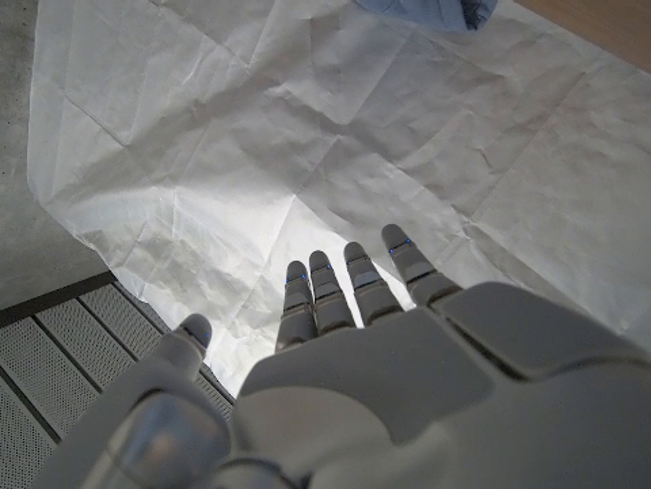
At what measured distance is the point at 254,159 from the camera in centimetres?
54.3

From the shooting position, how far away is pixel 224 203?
1.883 ft

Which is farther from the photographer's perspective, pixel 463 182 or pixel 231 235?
pixel 231 235

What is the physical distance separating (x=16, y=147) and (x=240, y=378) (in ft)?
3.240

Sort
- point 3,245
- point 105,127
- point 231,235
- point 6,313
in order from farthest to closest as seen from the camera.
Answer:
point 6,313, point 3,245, point 105,127, point 231,235

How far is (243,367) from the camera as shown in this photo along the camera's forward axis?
66.2 centimetres

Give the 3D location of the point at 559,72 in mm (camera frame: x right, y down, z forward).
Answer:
(313, -215, 467)

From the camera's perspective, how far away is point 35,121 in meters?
0.786

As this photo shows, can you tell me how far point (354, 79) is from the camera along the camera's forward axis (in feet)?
1.695

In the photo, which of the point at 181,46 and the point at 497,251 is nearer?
the point at 497,251

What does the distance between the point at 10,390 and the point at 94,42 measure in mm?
1117

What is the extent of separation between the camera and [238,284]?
635mm

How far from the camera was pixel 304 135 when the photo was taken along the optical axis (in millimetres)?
524

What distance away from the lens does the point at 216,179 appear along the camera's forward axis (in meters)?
0.569

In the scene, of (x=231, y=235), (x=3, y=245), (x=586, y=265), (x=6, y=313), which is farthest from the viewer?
(x=6, y=313)

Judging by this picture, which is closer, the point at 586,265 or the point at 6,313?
the point at 586,265

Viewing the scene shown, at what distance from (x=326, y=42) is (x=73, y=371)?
1403 mm

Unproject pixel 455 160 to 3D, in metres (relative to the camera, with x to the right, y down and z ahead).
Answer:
(0.186, -0.113, 0.481)

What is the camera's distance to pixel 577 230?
45.9 cm

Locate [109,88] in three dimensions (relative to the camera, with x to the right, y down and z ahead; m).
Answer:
(-0.543, -0.358, 0.694)

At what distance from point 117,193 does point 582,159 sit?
2.915 ft

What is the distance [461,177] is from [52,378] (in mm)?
1479

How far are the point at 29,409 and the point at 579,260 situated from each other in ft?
5.071
